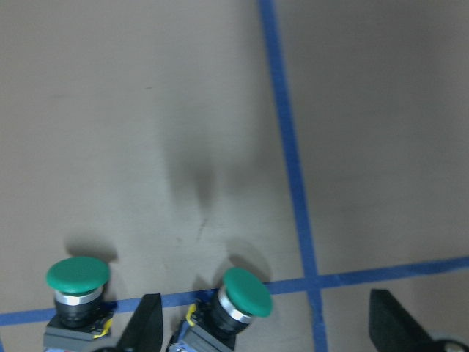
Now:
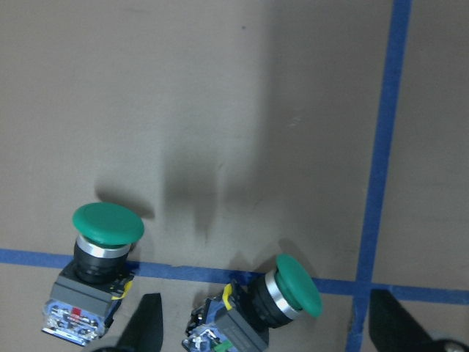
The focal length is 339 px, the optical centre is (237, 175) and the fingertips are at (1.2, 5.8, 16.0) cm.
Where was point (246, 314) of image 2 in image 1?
[209, 327]
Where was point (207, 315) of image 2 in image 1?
[179, 335]
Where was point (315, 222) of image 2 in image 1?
[255, 233]
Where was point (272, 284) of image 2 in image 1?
[223, 299]
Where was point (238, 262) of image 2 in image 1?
[199, 283]
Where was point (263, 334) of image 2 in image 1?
[229, 340]
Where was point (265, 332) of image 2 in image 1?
[231, 338]
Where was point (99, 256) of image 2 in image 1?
[74, 304]
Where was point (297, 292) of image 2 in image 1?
[244, 301]
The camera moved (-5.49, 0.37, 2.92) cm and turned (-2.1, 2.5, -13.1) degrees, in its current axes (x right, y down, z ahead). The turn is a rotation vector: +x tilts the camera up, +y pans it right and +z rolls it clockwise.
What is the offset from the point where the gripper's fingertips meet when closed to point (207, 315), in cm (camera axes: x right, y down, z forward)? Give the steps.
In image 1: (179, 335)
Lens distortion: small
Without the rotation = (179, 335) rotated by (2.1, -2.5, 13.1) degrees = (131, 303)
Shift in x = 131 - 207 = -76 px
Pixels from centre = 131 - 237 = -106 px
Depth = (focal length * move right - pixels from centre * move ahead) / shift = (339 * (-5.49) - (-106) * 2.92) / (-76) = (-1861.11 - (-309.52)) / (-76) = -1551.59 / (-76) = 20.4 cm
Right of the camera = (x - centre x) * depth / focal length = (207 - 237) * 20.4 / 339 = -1.8 cm
Down from the camera = (y - centre y) * depth / focal length = (315 - 175) * 20.4 / 339 = 8.4 cm
Offset = (right, down, depth) - fingertips = (-1.8, 8.4, 20.4) - (1.2, 5.8, 16.0) = (-3.0, 2.6, 4.4) cm
Between the fingers? no
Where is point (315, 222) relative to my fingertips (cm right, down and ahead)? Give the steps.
In image 1: (255, 233)
Lens distortion: small
Without the rotation = (255, 233) rotated by (2.1, -2.5, 13.1) degrees = (228, 221)
Shift in x = 228 - 315 = -87 px
Pixels from centre = 228 - 237 = -9 px
Depth = (focal length * move right - pixels from centre * move ahead) / shift = (339 * (-5.49) - (-9) * 2.92) / (-87) = (-1861.11 - (-26.28)) / (-87) = -1834.83 / (-87) = 21.1 cm
Right of the camera = (x - centre x) * depth / focal length = (315 - 237) * 21.1 / 339 = 4.9 cm
Down from the camera = (y - centre y) * depth / focal length = (222 - 175) * 21.1 / 339 = 2.9 cm
Offset = (right, down, depth) - fingertips = (4.9, 2.9, 21.1) - (1.2, 5.8, 16.0) = (3.7, -2.9, 5.1) cm
Between the fingers? no
